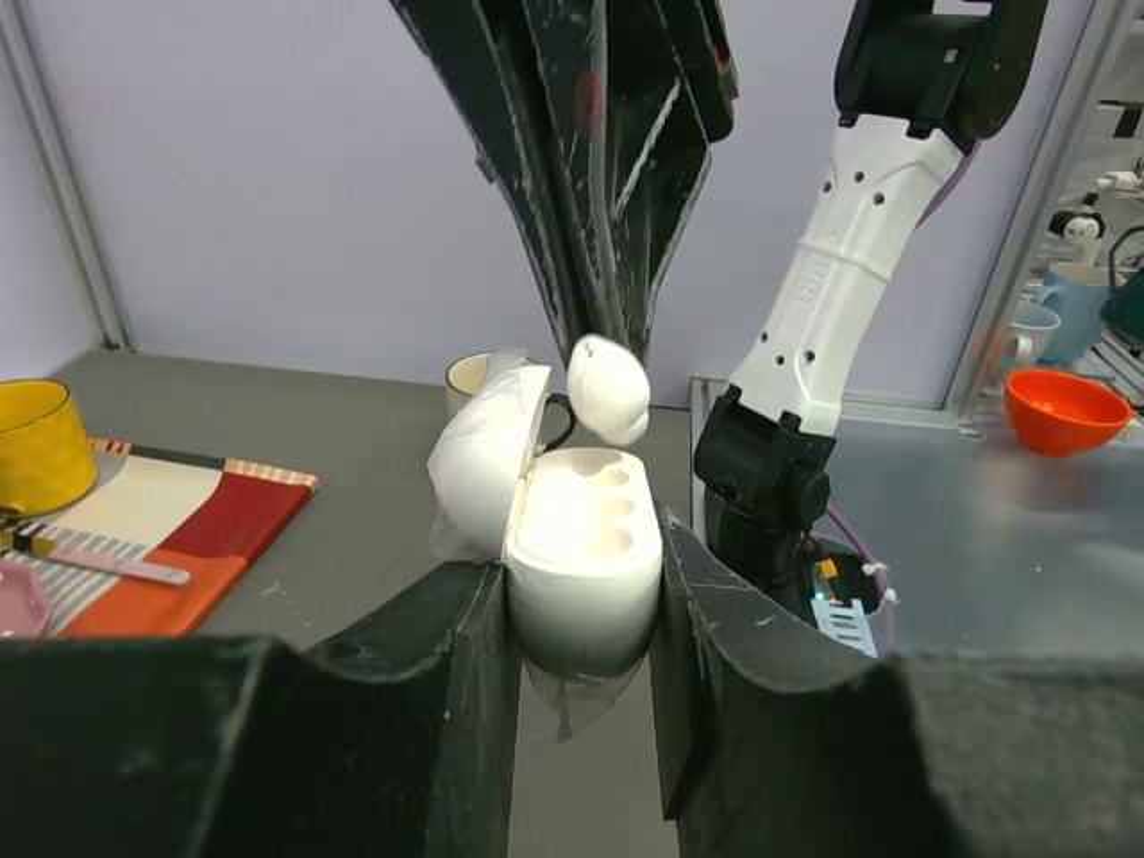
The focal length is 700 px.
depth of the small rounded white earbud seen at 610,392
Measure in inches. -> 5.4
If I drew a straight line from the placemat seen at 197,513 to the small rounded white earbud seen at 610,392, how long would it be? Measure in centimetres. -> 55.0
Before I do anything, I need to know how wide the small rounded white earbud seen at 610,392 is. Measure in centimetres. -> 1.6
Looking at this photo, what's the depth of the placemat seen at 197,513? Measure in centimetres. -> 57.5
